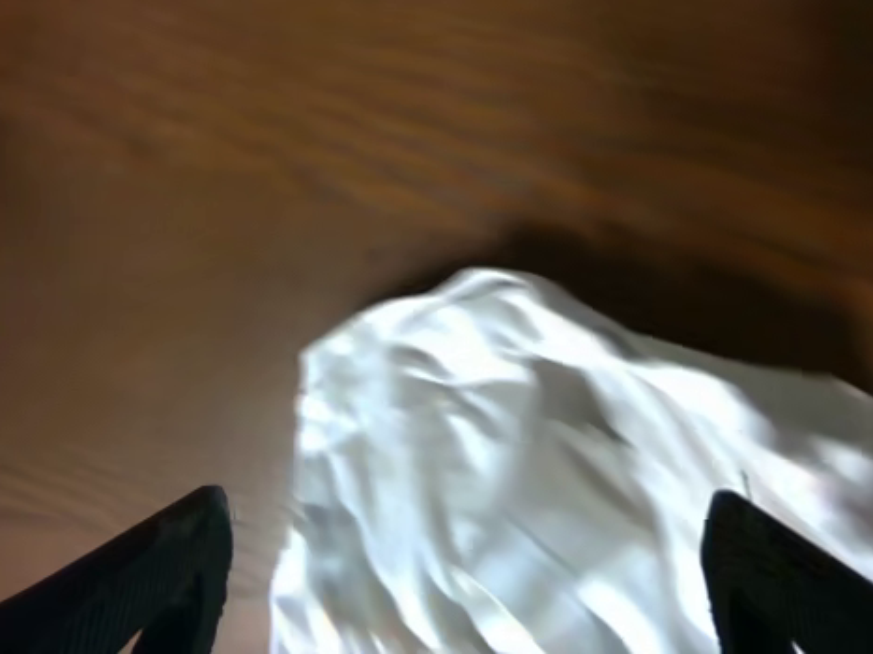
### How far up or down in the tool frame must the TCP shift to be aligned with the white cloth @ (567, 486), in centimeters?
8.9 cm down

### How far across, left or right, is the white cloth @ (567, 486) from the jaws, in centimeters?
3.8 cm right

